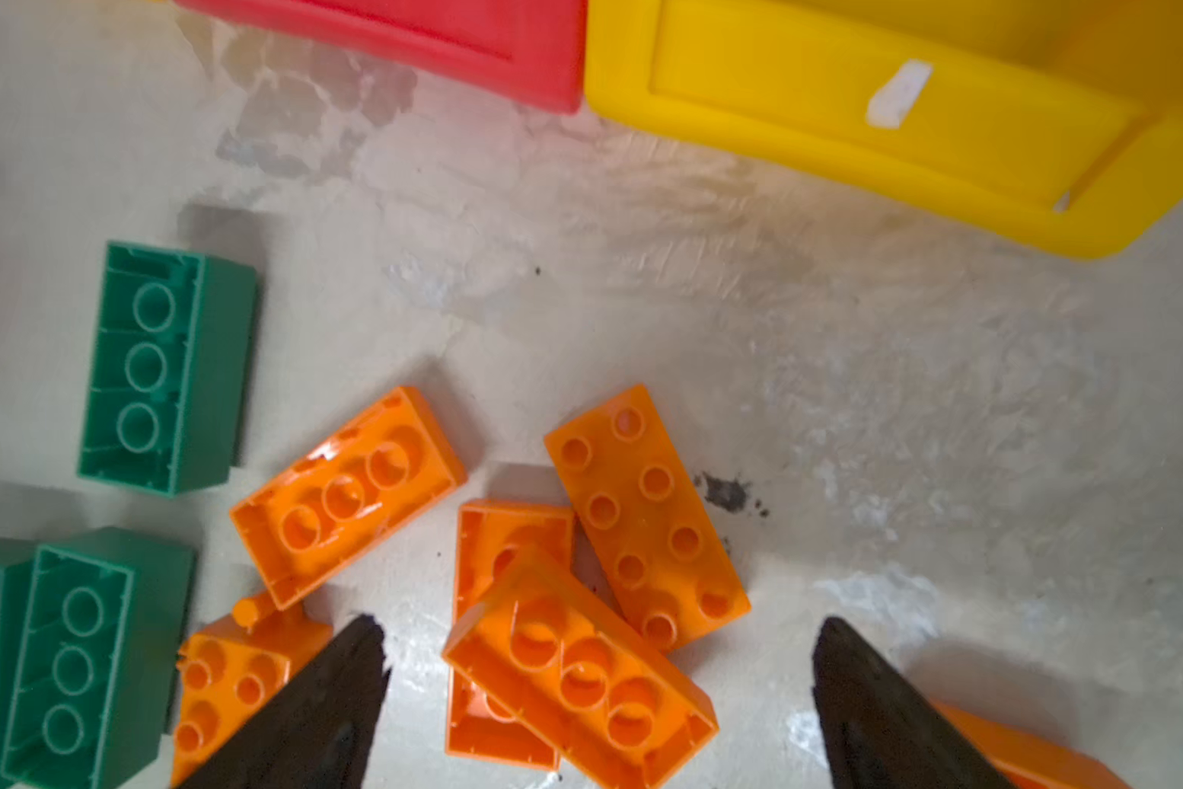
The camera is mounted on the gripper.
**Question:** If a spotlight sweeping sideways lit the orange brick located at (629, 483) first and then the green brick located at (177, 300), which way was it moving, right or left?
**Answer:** left

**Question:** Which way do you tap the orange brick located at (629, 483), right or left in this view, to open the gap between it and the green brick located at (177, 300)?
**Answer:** right

